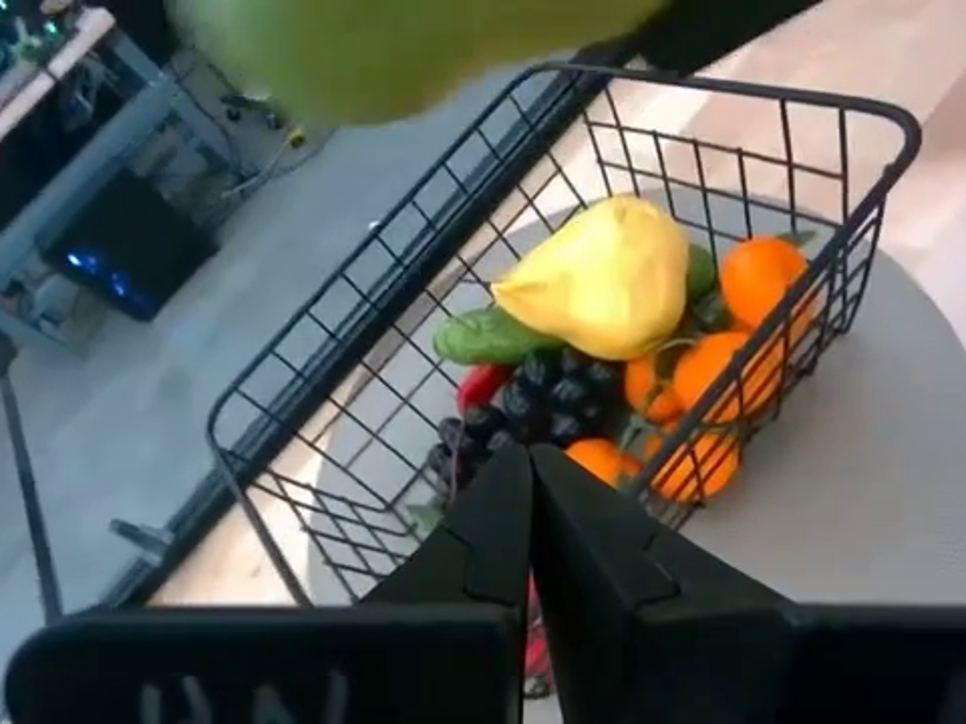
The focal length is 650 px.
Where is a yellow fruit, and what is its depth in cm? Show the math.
Position in the image: (594, 288)
Edge pixels: (554, 334), (677, 224)
Apparent size = sqrt((677 - 554)**2 + (334 - 224)**2) = 165 px
True size ~ 7.7 cm
Distance from the camera = focal length * true size / apparent size = 650 * 7.7 / 165 = 30.3 cm
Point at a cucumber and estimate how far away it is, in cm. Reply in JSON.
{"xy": [481, 338], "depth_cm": 37.3}
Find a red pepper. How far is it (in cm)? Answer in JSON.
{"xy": [486, 379], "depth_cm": 40.3}
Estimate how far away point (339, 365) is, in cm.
51.1
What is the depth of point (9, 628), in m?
2.10
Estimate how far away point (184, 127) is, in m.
2.83
